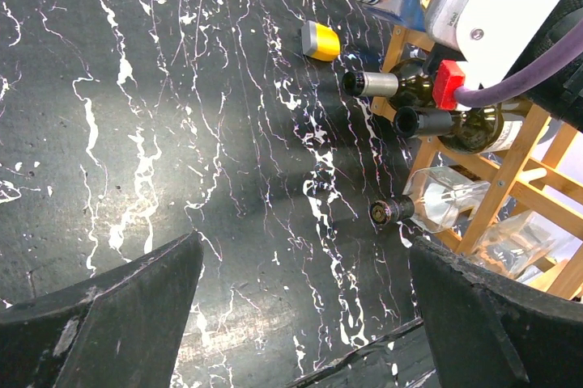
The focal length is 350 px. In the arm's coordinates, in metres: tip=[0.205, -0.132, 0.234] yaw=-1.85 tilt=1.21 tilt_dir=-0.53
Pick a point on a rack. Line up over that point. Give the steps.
Rack: pixel (518, 178)
Spot straight below the gripper: (171, 266)
Error right in the picture ≈ 0.311 m
Error up in the picture ≈ 0.098 m
Picture right, in the arm's axes = (cos(yaw), sin(yaw)) = (cos(-1.85), sin(-1.85)) = (-0.276, -0.961)
Picture up, in the arm's axes = (-sin(yaw), cos(yaw)) = (0.961, -0.276)
Move = error right × picture right + error up × picture up = 0.311 × (-0.276, -0.961) + 0.098 × (0.961, -0.276) = (0.008, -0.326) m
New position = tip + move = (0.205, -0.132) + (0.008, -0.326) = (0.213, -0.458) m
Length of the move = √(0.008² + (-0.326)²) = 0.326 m
Lined up already (within 0.02 m)? 0.326 ≥ 0.02, so no
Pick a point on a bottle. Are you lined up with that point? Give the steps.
Bottle: pixel (440, 200)
Spot straight below the gripper: (171, 266)
Error right in the picture ≈ 0.275 m
Error up in the picture ≈ 0.083 m
Picture right, in the arm's axes = (cos(yaw), sin(yaw)) = (cos(-1.85), sin(-1.85)) = (-0.276, -0.961)
Picture up, in the arm's axes = (-sin(yaw), cos(yaw)) = (0.961, -0.276)
Move = error right × picture right + error up × picture up = 0.275 × (-0.276, -0.961) + 0.083 × (0.961, -0.276) = (0.004, -0.287) m
New position = tip + move = (0.205, -0.132) + (0.004, -0.287) = (0.209, -0.419) m
Length of the move = √(0.004² + (-0.287)²) = 0.287 m
Lined up (within 0.02 m)? 0.287 ≥ 0.02, so no
